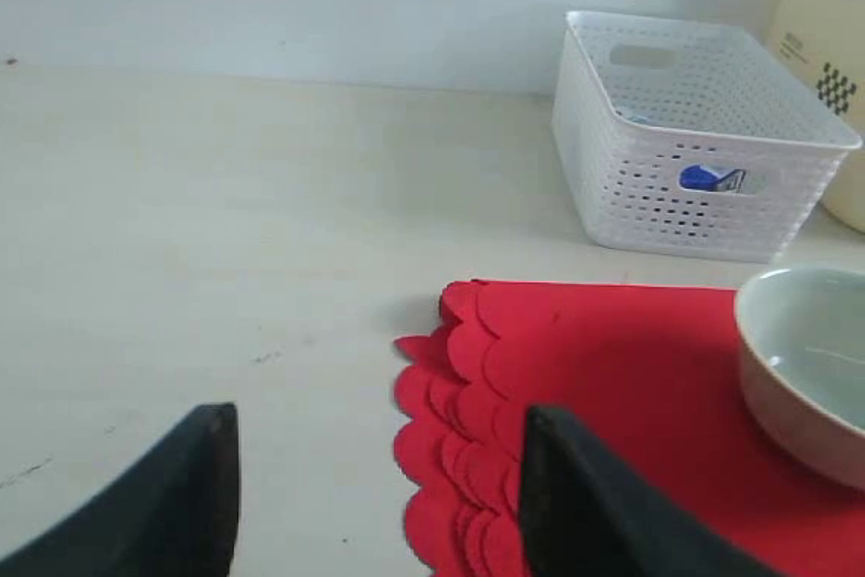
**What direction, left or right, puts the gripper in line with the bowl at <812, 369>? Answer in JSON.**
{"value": "right"}

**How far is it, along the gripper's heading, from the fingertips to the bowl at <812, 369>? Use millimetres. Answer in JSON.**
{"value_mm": 241}

